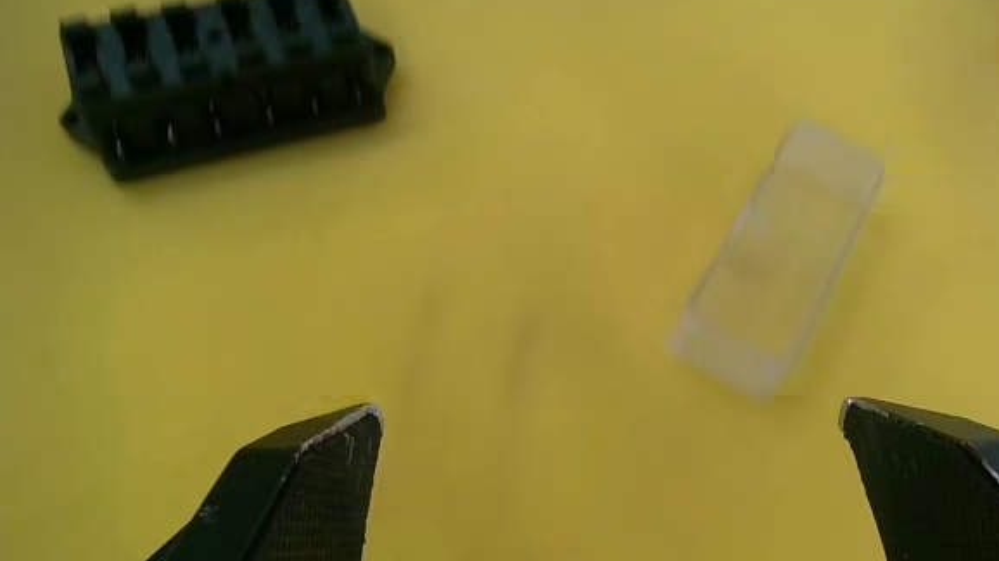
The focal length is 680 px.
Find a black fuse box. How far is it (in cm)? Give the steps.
Pixel: (182, 83)
Edge pixels: (207, 1), (242, 149)
Span in pixels = √((242 − 207)² + (149 − 1)²) = 152 px
True span ≈ 4.6 cm
Distance from the camera = focal length × true span ÷ span in pixels = 680 × 4.6 ÷ 152 = 20.6 cm
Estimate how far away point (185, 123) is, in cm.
20.4
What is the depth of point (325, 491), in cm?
7.9
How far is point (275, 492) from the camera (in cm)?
6.7
